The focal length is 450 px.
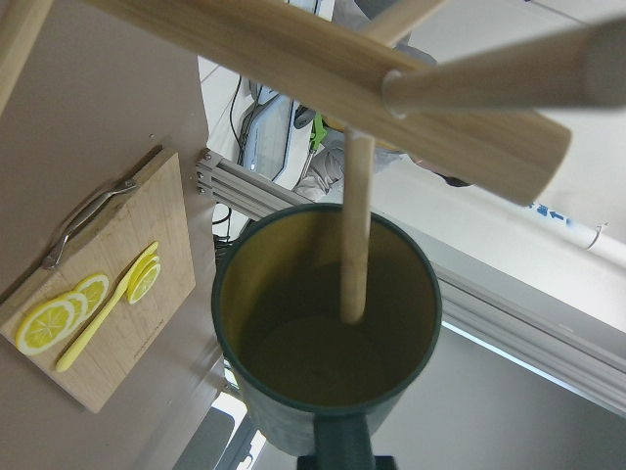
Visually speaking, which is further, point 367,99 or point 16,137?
point 16,137

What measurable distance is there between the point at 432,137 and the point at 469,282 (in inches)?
18.55

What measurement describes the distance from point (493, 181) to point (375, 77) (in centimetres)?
4.3

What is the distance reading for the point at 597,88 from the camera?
2.35 inches

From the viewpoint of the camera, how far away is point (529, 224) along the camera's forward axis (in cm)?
261.1

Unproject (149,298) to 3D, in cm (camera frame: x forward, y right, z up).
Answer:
(61.6, -22.2, -8.2)

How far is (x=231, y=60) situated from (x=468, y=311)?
0.49 meters

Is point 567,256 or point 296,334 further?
point 567,256

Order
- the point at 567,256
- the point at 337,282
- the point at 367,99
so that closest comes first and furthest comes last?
the point at 367,99 → the point at 337,282 → the point at 567,256

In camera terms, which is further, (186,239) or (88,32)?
(186,239)

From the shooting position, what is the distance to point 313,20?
128 mm

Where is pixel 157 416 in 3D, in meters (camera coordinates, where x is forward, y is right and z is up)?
(1.013, -0.346, -0.398)

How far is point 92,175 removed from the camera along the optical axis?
0.41m

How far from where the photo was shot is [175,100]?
48.0 cm

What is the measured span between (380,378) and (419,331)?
4.6cm

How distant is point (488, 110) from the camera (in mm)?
85

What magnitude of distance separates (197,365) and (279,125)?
615 millimetres

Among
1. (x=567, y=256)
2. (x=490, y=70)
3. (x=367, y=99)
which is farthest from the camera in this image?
(x=567, y=256)

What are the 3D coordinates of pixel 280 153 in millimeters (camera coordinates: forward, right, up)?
(1177, -86, 219)

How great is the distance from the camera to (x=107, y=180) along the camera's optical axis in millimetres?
439

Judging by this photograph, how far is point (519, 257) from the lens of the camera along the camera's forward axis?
2.54m

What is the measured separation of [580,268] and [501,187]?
2794mm

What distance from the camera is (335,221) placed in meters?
0.18
